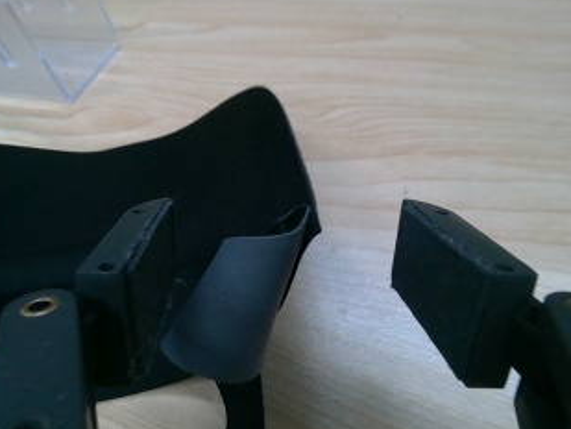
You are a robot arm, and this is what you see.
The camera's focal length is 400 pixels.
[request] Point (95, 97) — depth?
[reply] The estimated depth of point (95, 97) from the camera is 24.4 centimeters.
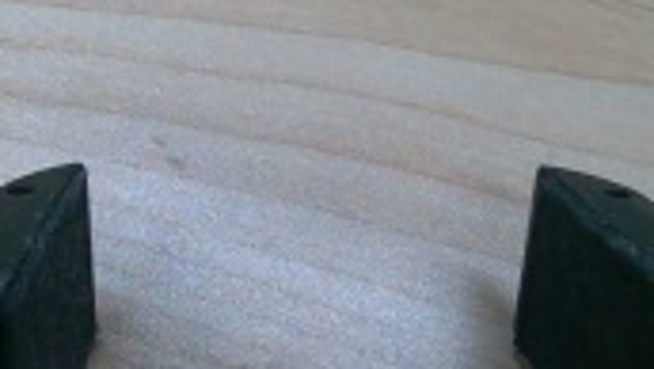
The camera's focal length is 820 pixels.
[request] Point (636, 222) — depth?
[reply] The estimated depth of point (636, 222) from the camera is 8.1 centimeters.
